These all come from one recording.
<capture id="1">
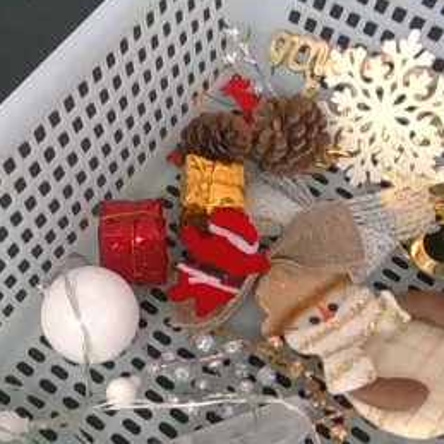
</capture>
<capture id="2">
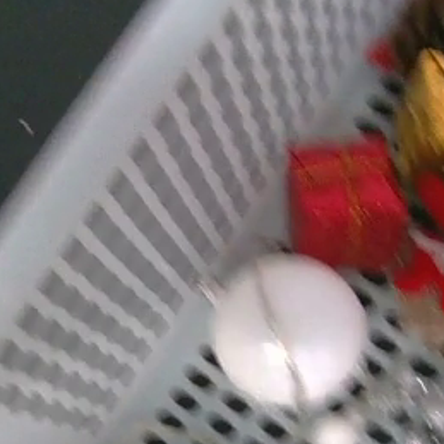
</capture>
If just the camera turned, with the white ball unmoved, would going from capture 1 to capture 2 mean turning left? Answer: Yes
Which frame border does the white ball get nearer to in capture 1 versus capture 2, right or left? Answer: Left
